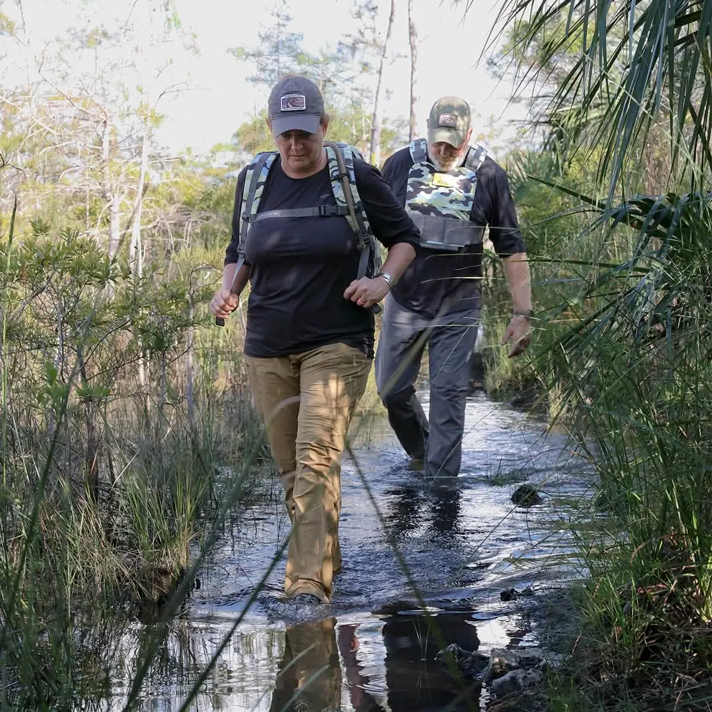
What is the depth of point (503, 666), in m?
3.637
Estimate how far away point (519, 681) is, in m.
3.484
